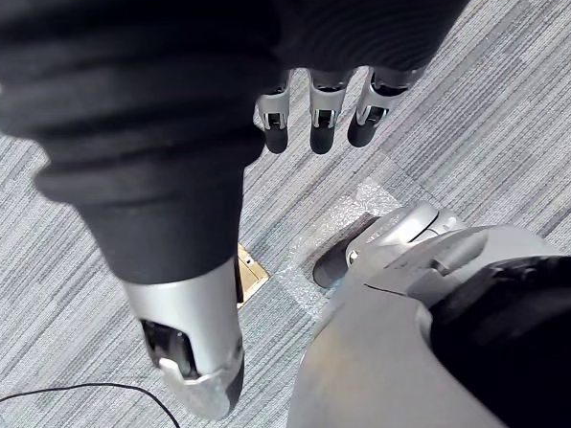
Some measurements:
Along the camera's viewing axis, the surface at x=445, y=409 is 0.082 m out.
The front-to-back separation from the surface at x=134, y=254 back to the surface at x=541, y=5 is 0.496 m.
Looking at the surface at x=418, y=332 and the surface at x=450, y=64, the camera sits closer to the surface at x=418, y=332.
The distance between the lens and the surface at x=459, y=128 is 0.566 m.
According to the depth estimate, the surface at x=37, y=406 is 0.650 m from the camera.
